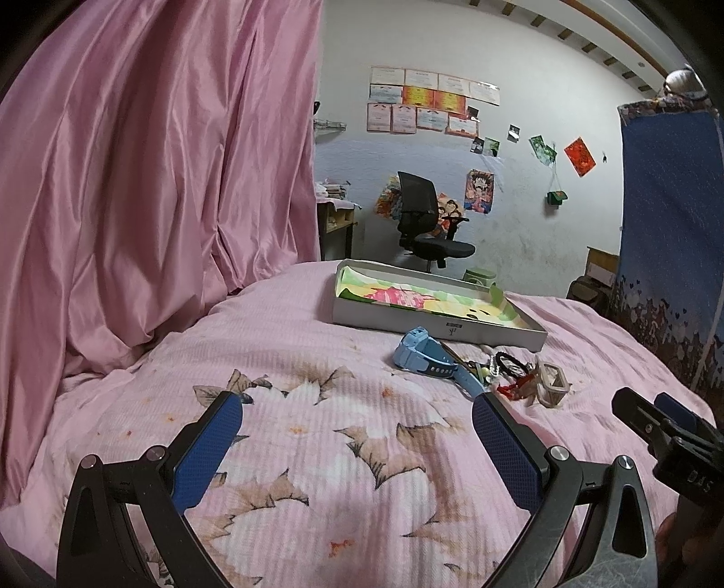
- Give the pixel coordinates of the pink floral bedspread.
- (290, 362)
- Could you tell me how far apart the point at (316, 273) and the point at (266, 178) really are? Reply in plain English.
- Straight-line distance, the point at (316, 273) to the point at (266, 178): 71.3 centimetres.
- What distance is the point at (462, 267) from the camera at? Use a full sentence.
- The range from the camera to the point at (462, 267) is 225.4 centimetres.
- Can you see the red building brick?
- no
